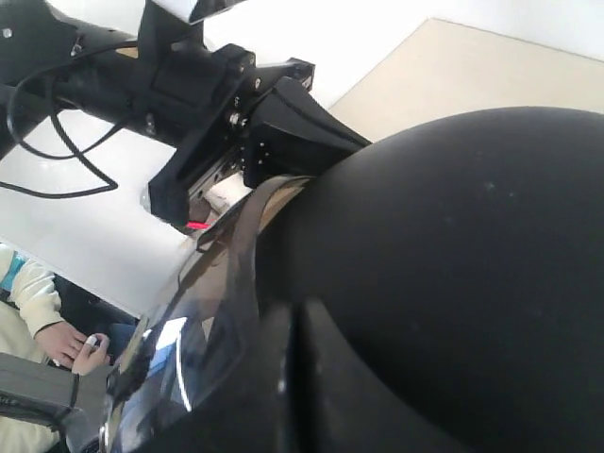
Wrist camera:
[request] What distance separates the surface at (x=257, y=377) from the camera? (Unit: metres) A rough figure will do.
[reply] 0.08 m
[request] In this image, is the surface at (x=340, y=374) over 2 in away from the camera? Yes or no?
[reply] Yes
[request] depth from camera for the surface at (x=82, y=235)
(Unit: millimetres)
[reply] 767 mm
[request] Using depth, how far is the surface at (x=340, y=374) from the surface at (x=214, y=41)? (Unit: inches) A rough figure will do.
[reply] 33 in
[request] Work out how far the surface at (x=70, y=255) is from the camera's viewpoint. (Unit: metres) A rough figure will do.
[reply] 0.76 m
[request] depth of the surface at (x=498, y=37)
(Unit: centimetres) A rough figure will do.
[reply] 78 cm
